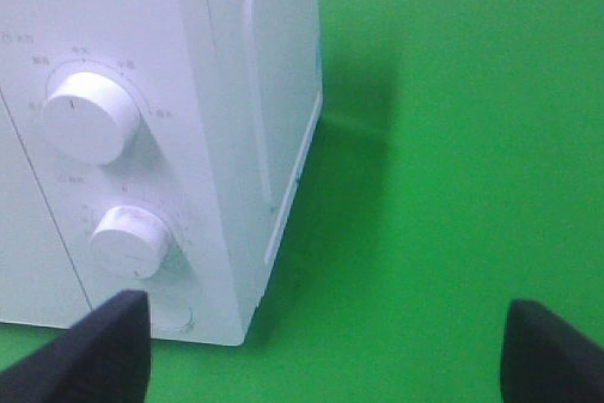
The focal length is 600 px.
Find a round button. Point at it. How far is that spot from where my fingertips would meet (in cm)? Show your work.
Where the fingertips would meet: at (333, 335), depth ≈ 12.0 cm
Round button: at (91, 118), depth ≈ 25.1 cm
Forward = object depth - fingertip depth = 25.1 - 12.0 = 13.1 cm
Right of the fingertips ≈ -10.1 cm
Down from the fingertips ≈ -5.7 cm
Total distance = sqrt(forward^2 + right^2 + down^2) = sqrt(13.1^2 + (-10.1)^2 + (-5.7)^2) = 17.5 cm
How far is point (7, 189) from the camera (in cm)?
30.6
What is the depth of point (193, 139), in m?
0.270
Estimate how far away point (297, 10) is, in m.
0.425
